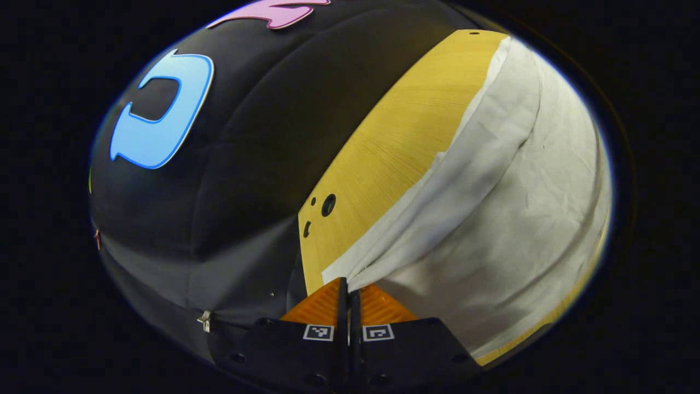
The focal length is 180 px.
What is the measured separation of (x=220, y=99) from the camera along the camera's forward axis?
204 mm

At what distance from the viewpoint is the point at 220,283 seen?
38.8 centimetres

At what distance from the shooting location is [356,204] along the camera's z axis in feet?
0.955

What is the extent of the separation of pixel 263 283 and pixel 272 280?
3.5 cm

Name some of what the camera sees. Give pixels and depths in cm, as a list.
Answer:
- bare wooden worktop (394,148): 27.0 cm

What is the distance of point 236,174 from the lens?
332 mm

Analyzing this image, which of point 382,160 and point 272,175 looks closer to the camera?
point 382,160

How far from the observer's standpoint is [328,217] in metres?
0.354

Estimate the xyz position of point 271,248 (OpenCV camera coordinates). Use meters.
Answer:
(-0.252, 0.175, 0.506)

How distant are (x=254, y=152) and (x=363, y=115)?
28.3 cm

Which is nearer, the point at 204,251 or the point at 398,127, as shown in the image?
the point at 398,127

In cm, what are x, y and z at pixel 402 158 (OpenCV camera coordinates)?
(7.8, -7.0, 24.3)

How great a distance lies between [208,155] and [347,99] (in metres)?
0.337

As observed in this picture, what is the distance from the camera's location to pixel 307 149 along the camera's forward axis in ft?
1.304

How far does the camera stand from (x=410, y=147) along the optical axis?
238 mm

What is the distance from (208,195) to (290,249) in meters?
0.330

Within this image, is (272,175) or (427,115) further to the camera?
(272,175)

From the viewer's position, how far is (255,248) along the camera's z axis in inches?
18.84
